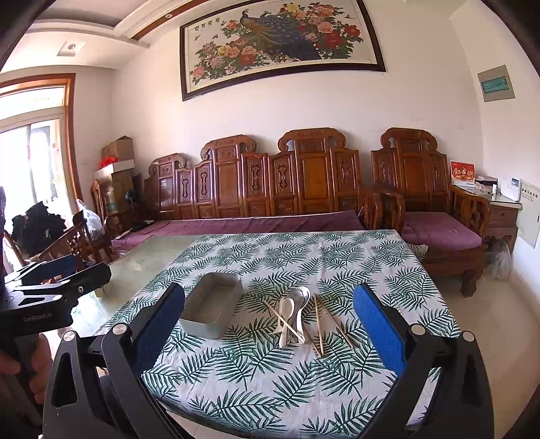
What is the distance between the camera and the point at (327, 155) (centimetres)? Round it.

Around 144 cm.

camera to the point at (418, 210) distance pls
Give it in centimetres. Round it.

About 129 cm.

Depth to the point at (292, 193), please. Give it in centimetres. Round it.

156 cm, roughly.

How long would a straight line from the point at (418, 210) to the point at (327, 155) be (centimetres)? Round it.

~83 cm

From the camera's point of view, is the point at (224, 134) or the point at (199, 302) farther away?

The point at (224, 134) is further away.

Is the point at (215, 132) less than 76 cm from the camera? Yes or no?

No

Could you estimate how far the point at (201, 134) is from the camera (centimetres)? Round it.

Somewhere near 168 cm.

